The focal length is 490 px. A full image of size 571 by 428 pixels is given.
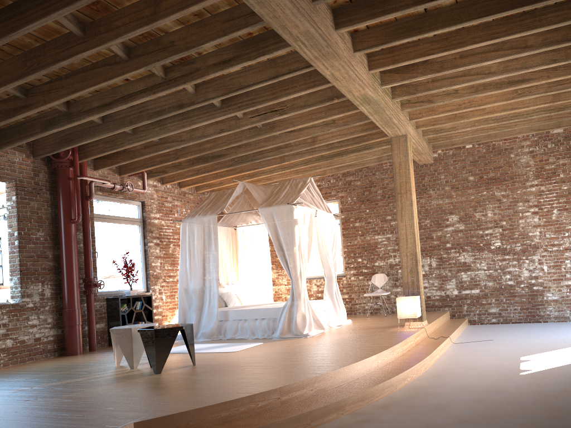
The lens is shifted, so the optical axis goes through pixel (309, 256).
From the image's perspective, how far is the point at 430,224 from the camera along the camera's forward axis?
34.2 feet

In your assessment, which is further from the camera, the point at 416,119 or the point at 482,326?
the point at 482,326

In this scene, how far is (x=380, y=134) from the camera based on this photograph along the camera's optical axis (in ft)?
29.6

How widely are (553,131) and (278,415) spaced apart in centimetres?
833

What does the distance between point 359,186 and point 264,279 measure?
3.07 meters

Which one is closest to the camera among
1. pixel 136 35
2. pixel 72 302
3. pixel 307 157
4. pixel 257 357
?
pixel 136 35

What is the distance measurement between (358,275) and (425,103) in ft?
14.8

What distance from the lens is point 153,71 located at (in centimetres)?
564

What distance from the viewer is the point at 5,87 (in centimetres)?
527

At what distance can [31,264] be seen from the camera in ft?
24.2

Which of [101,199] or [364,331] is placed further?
[101,199]

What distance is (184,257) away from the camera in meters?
8.55

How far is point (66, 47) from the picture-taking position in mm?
4863

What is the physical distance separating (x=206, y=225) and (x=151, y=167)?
5.26ft

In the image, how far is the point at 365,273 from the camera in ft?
36.0

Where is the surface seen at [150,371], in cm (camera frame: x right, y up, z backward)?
(-180, -130, -555)

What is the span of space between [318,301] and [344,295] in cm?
247

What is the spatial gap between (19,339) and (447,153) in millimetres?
8452

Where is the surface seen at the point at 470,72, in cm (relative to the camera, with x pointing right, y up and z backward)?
(218, 251, -670)

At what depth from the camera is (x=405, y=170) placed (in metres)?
8.00

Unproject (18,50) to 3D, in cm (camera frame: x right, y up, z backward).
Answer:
(-302, 212, -508)

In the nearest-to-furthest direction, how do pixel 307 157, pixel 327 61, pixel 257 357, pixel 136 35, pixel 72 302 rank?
pixel 136 35 < pixel 327 61 < pixel 257 357 < pixel 72 302 < pixel 307 157

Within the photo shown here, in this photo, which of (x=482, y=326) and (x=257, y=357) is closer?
(x=257, y=357)
